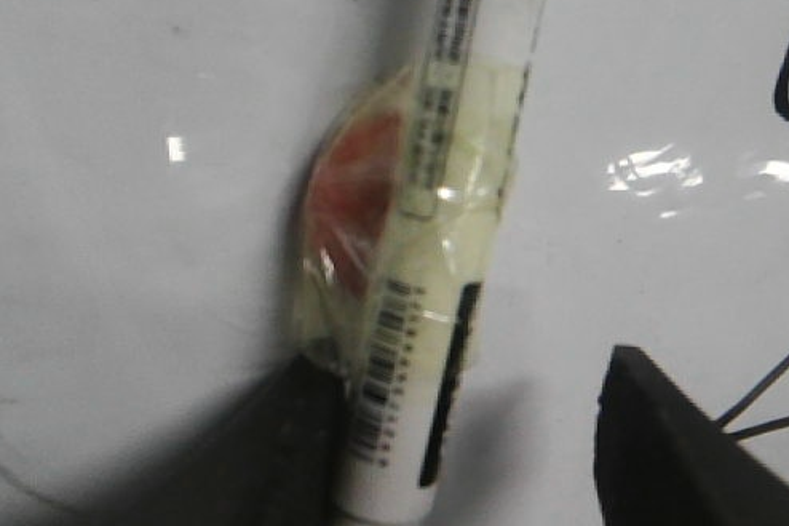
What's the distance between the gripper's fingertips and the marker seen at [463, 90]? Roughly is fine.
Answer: About 0.05 m.
